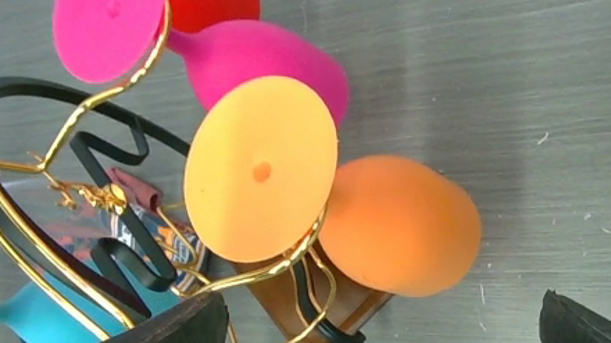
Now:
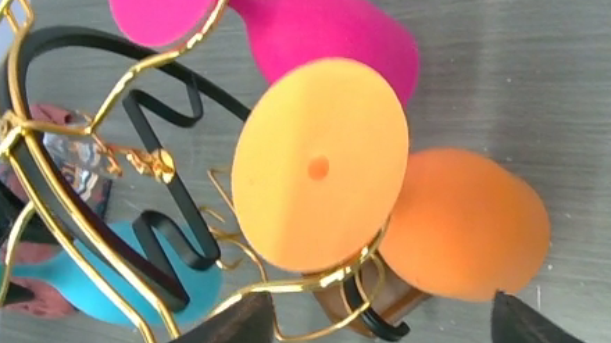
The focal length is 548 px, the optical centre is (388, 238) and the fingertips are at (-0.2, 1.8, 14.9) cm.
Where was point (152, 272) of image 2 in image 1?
[112, 290]
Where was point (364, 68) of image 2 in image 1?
[295, 82]
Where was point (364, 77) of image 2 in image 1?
[296, 89]
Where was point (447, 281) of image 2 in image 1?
[391, 277]
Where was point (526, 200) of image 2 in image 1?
[457, 198]
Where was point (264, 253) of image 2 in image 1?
[213, 248]
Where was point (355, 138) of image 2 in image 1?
[292, 141]
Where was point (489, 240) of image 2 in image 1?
[425, 233]
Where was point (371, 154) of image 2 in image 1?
[307, 153]
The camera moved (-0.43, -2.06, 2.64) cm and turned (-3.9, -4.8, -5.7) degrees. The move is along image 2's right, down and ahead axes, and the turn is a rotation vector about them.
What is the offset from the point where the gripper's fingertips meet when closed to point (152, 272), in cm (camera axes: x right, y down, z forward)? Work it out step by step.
Same point in image 1: (112, 290)
Lens distortion: small
With the camera's turn undone = (112, 290) rotated by (3.9, 4.8, 5.7) degrees = (166, 227)
Shift in y = 227 − 272 = -45 px
Pixels from centre = 227 − 238 = -11 px
Depth = (focal length × move down − pixels from centre × move ahead) ÷ shift = (548 × (-2.06) − (-11) × 2.64) ÷ (-45) = (-1128.88 − (-29.04)) ÷ (-45) = -1099.84 ÷ (-45) = 24.4 cm
Right of the camera = (x − centre x) × depth ÷ focal length = (152 − 388) × 24.4 ÷ 548 = -10.5 cm
Down from the camera = (y − centre y) × depth ÷ focal length = (272 − 238) × 24.4 ÷ 548 = 1.5 cm
Offset = (right, down, depth) − fingertips = (-10.5, 1.5, 24.4) − (-0.2, 1.8, 14.9) = (-10.3, -0.3, 9.5) cm
Would closing now pinch that exact spot? no
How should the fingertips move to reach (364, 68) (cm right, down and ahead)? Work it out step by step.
Same point in image 1: (295, 82)
Lens distortion: small
With the camera's turn undone = (295, 82) rotated by (3.9, 4.8, 5.7) degrees = (358, 36)
Shift in y = 36 − 68 = -32 px
Pixels from centre = 36 − 238 = -202 px
Depth = (focal length × move down − pixels from centre × move ahead) ÷ shift = (548 × (-2.06) − (-202) × 2.64) ÷ (-32) = (-1128.88 − (-533.28)) ÷ (-32) = -595.6 ÷ (-32) = 18.6 cm
Right of the camera = (x − centre x) × depth ÷ focal length = (364 − 388) × 18.6 ÷ 548 = -0.8 cm
Down from the camera = (y − centre y) × depth ÷ focal length = (68 − 238) × 18.6 ÷ 548 = -5.8 cm
Offset = (right, down, depth) − fingertips = (-0.8, -5.8, 18.6) − (-0.2, 1.8, 14.9) = (-0.6, -7.6, 3.7) cm
Would closing now pinch that exact spot? no
